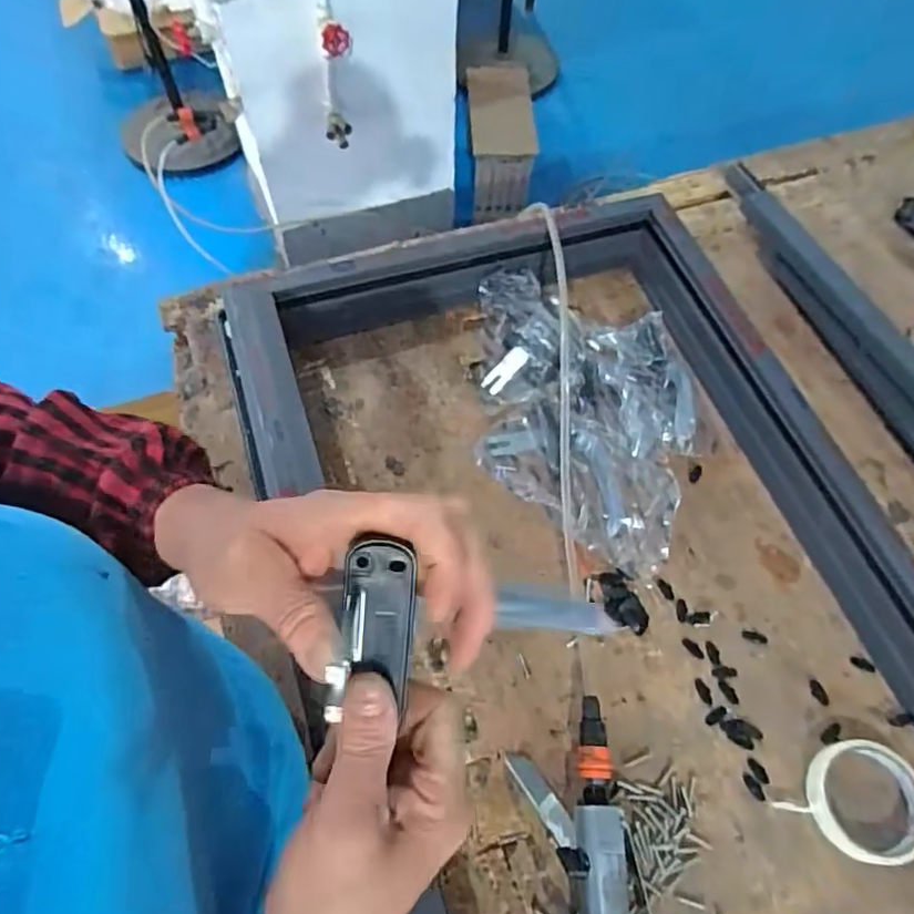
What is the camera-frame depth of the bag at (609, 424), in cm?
67.0
